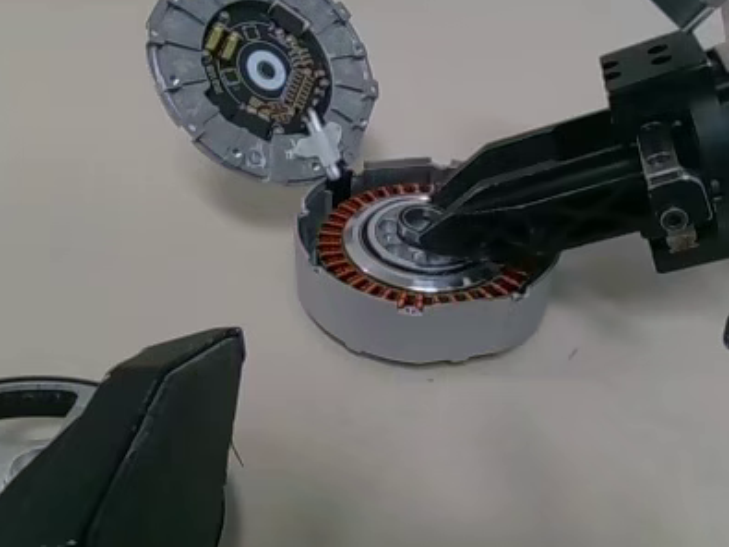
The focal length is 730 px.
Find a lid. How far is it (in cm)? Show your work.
Location: (250, 48)
Opposite edges: (156, 9), (366, 124)
Size in pixels = sqrt((366 - 156)**2 + (124 - 9)**2) = 239 px
True size ~ 8.0 cm
Depth = focal length * true size / size in pixels = 730 * 8.0 / 239 = 24.4 cm
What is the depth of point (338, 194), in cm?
25.4
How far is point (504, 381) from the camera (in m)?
0.22
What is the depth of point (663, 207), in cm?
18.2
